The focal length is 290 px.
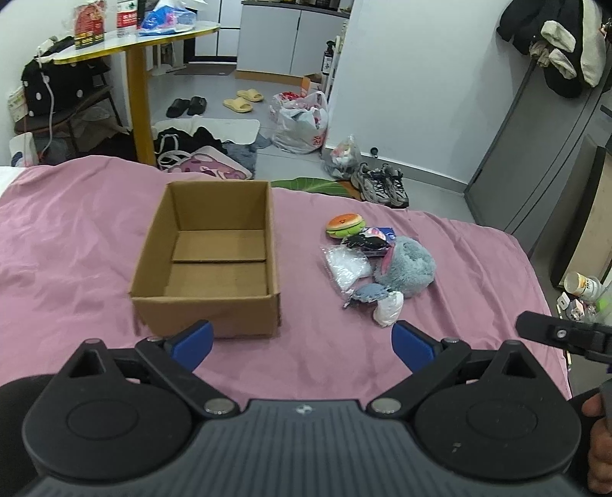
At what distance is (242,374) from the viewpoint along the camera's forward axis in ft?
0.93

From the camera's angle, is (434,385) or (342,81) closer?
(434,385)

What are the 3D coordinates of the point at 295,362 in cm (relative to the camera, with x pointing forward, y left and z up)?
(30.3, 0.7, -12.0)

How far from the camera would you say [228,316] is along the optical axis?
0.848ft

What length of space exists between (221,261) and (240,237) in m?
0.05

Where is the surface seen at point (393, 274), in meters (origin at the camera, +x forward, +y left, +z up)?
(0.365, -0.121, -0.026)

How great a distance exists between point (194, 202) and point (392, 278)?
0.29 meters

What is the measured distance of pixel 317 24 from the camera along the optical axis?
5.288 ft

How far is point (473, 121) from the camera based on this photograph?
109.8 centimetres

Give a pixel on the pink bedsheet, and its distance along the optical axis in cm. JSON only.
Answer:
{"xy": [77, 245], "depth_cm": 34.2}

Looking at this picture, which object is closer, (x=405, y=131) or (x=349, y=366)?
(x=349, y=366)

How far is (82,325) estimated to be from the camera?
0.889 feet

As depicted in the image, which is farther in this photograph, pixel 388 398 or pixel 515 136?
pixel 515 136

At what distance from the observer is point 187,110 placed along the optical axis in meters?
1.48

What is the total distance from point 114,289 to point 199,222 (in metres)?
0.16

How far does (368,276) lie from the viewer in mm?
399

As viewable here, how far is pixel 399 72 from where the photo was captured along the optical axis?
1.01 m

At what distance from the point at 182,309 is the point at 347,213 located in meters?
0.29
